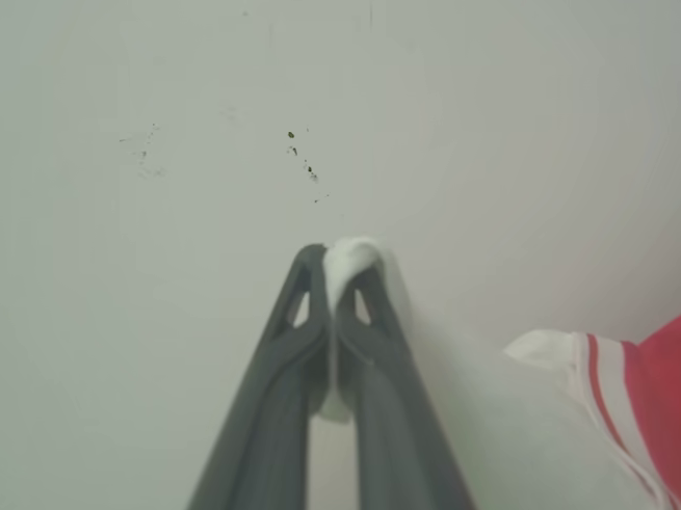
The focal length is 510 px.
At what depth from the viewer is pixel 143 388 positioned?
328 mm

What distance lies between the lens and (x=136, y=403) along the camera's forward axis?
0.328 m

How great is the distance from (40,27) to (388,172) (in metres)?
0.264

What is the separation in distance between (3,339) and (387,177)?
0.279 metres

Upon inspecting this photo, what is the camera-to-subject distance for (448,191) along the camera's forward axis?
1.281 feet

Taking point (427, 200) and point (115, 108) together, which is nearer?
point (115, 108)

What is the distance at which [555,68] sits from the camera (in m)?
0.389

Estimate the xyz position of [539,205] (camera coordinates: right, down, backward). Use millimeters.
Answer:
(162, -41, -406)

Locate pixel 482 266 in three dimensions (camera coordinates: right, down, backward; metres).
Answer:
(0.108, 0.008, -0.383)

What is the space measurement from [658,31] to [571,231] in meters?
0.179

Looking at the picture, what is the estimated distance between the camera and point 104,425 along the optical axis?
12.85 inches

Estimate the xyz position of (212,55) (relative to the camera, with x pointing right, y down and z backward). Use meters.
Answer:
(-0.088, -0.138, -0.343)

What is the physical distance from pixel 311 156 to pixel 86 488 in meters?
0.266

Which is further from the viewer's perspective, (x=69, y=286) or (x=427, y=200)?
(x=427, y=200)

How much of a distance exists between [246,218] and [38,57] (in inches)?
7.02

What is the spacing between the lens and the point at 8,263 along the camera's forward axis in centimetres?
32.2

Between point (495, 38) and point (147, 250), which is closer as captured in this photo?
point (147, 250)

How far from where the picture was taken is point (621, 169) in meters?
0.411

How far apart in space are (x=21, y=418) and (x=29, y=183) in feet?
0.488

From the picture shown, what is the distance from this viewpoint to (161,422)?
1.079 feet

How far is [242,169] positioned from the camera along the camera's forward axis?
352 millimetres
